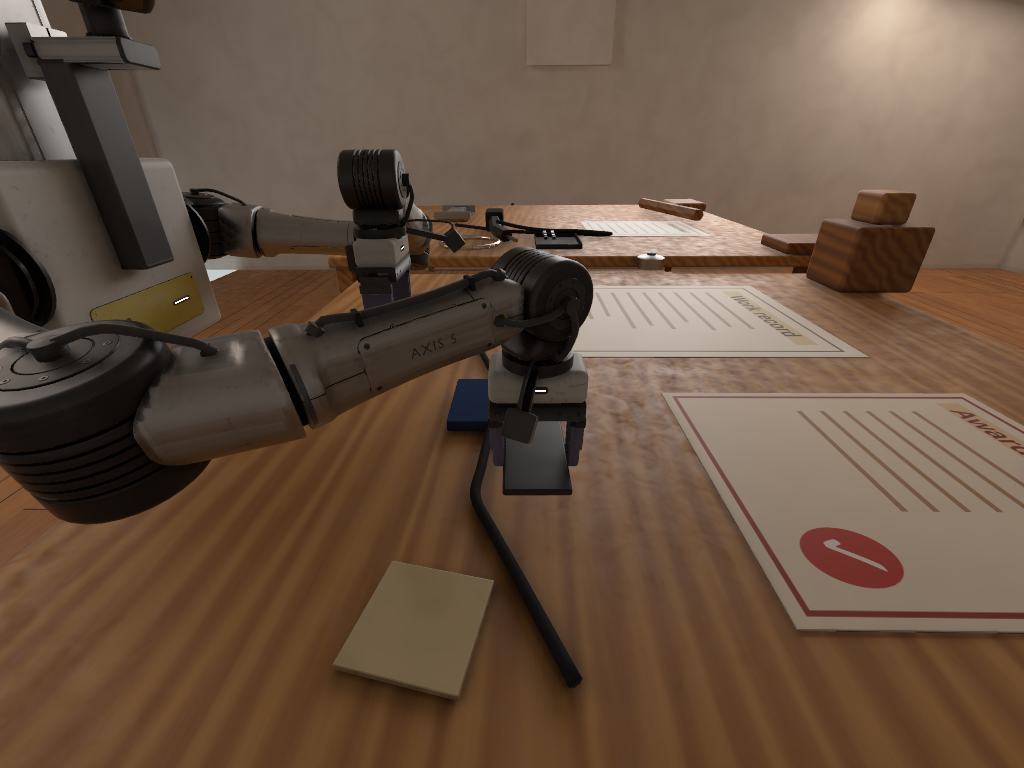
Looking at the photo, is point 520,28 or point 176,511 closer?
point 176,511

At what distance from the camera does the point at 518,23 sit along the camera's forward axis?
421.0 centimetres

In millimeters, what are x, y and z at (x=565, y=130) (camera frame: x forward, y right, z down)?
(4608, 548, -2596)

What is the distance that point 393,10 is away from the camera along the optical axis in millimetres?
4181

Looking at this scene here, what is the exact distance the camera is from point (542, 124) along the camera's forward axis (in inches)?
180.57

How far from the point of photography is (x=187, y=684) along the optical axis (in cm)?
43.2

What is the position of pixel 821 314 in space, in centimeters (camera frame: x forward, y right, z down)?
(137.0, 94.3, -21.2)

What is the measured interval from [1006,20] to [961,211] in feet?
5.534

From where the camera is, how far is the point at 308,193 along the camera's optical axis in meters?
4.929

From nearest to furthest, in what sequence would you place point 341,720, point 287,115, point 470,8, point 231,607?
point 341,720 → point 231,607 → point 470,8 → point 287,115

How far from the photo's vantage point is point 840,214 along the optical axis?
194.25 inches

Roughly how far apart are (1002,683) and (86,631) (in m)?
0.923

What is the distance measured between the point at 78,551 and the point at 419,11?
16.923ft

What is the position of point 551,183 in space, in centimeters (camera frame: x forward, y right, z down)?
(484.0, 42.5, -215.7)

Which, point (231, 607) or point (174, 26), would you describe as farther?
point (174, 26)

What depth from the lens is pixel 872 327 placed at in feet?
4.165

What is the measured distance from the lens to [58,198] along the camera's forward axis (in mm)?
537

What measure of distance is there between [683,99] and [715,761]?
537.9 centimetres

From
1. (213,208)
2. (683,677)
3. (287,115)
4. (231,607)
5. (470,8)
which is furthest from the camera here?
(287,115)

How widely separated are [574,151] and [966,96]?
3837mm

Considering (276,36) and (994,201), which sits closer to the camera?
(276,36)

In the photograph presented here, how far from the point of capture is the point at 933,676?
17.09 inches

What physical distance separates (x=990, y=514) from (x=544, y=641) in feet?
2.139
